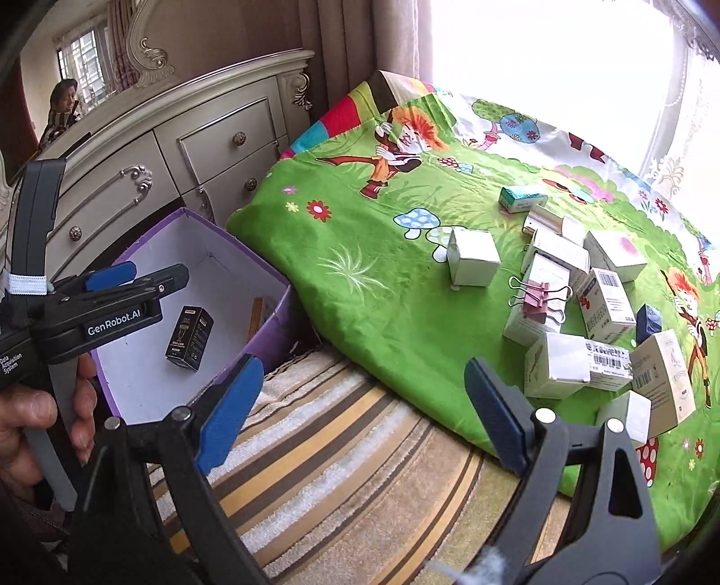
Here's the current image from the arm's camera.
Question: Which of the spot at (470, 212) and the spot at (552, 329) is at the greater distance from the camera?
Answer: the spot at (470, 212)

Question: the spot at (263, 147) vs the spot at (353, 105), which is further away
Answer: the spot at (263, 147)

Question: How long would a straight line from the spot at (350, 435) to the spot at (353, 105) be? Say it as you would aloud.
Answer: four hundred fifty-two millimetres

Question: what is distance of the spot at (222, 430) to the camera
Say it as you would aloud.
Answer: sixty-nine millimetres

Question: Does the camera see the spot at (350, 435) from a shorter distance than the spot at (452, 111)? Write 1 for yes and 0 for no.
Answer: 1

